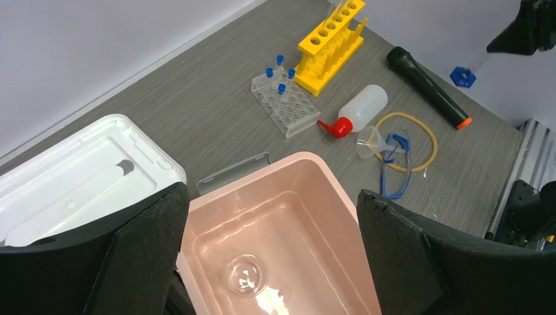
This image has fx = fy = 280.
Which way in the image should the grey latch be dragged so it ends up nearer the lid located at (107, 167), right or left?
left
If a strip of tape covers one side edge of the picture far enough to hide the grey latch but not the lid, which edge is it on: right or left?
right
